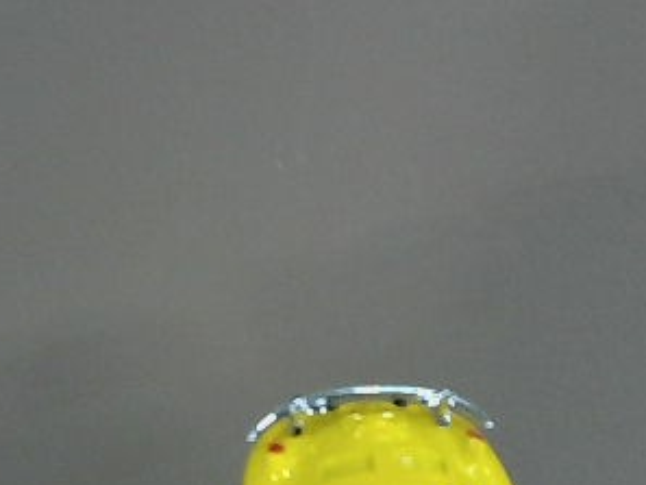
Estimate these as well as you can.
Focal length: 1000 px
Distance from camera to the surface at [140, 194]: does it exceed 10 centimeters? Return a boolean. true
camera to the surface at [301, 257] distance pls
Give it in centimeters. 26.3 centimeters
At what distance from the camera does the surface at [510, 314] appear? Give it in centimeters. 26.2 centimeters
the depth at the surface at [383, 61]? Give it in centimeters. 27.6 centimeters
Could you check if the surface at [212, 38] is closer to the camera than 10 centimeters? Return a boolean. false
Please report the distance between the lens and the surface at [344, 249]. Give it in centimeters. 26.4 centimeters
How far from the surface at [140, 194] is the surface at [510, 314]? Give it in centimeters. 10.2 centimeters
